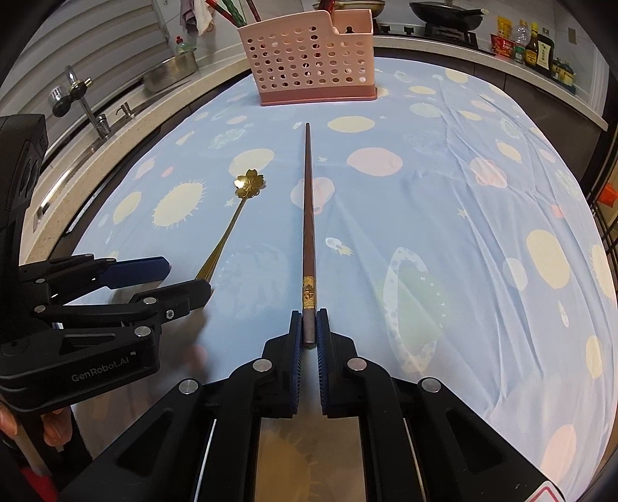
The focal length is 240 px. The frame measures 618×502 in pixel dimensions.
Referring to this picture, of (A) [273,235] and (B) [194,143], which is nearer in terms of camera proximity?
(A) [273,235]

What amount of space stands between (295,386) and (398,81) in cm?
46.6

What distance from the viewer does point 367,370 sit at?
0.07 meters

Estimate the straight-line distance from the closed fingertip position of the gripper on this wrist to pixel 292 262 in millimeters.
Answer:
42

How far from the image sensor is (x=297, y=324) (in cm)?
10.7

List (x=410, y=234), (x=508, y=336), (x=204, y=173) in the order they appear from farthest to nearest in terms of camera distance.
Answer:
(x=204, y=173) → (x=410, y=234) → (x=508, y=336)

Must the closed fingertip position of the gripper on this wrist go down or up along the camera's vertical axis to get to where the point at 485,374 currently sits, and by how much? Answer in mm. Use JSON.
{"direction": "down", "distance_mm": 24}

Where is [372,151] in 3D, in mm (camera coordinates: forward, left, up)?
(199, -57, 99)

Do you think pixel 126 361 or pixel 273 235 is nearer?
pixel 126 361

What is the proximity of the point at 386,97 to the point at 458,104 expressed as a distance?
11.6 centimetres

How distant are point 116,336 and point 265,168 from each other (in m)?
0.19

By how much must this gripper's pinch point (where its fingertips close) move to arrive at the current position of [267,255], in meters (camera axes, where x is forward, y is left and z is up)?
(0.026, 0.029, 0.039)

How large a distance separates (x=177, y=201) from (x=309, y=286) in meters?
0.17

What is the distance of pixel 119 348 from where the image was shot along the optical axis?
5.9 cm

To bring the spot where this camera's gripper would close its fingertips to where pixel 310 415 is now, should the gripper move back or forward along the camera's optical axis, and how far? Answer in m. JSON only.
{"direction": "back", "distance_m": 0.031}

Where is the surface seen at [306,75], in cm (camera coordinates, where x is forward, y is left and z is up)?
(26.5, 0.5, 26.1)

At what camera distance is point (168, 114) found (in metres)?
0.38

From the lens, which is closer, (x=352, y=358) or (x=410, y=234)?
(x=352, y=358)

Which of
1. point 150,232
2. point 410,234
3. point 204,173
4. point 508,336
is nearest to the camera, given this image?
point 508,336

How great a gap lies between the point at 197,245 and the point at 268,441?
0.15m

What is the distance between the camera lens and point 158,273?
154mm

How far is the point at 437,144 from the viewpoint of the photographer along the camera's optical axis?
19.6cm

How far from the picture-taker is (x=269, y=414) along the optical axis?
0.06 m

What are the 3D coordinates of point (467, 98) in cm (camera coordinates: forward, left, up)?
(26.8, -26.3, 27.1)

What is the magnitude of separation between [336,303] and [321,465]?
8.8 centimetres

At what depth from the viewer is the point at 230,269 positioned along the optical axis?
15.4 centimetres

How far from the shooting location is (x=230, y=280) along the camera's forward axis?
0.15 m
